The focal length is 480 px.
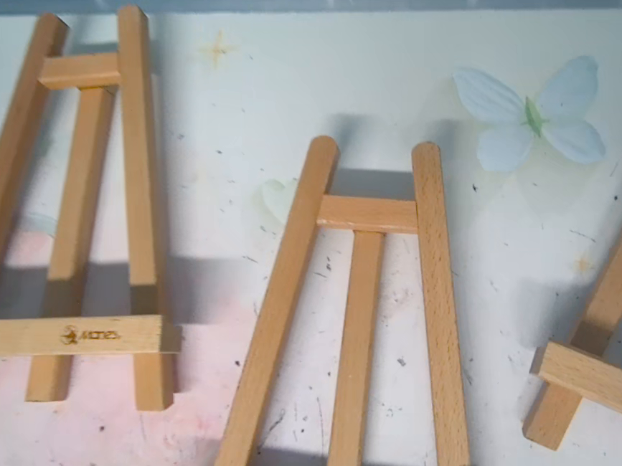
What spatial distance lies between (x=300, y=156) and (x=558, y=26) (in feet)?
0.734

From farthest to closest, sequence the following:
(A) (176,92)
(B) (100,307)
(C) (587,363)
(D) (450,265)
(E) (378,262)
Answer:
(A) (176,92), (B) (100,307), (E) (378,262), (D) (450,265), (C) (587,363)

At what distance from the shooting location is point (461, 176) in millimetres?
340

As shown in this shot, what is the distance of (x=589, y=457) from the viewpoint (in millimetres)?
277

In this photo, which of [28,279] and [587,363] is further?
[28,279]

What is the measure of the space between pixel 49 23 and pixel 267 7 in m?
0.173

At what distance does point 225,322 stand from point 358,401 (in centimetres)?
10.7

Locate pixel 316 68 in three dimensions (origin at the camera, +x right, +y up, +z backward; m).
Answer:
(0.007, 0.124, -0.389)

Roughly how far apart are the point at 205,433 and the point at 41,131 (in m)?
0.268

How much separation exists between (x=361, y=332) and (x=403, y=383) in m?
0.042

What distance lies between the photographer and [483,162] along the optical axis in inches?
13.35

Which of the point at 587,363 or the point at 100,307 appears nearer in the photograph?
the point at 587,363

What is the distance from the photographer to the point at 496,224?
0.326m

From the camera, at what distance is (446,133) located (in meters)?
0.351

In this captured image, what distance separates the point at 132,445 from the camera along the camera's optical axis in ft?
1.109

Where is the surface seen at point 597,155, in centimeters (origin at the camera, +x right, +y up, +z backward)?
(20.6, 5.2, -32.3)

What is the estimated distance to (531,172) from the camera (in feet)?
1.082

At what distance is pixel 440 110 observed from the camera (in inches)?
14.07

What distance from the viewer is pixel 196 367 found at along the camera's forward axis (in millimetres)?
343

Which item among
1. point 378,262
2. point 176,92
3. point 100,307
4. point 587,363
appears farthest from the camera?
point 176,92

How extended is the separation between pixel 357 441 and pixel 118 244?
0.221 metres

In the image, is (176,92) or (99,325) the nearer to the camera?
(99,325)

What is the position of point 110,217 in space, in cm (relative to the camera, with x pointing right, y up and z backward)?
(-15.0, 1.2, -38.9)
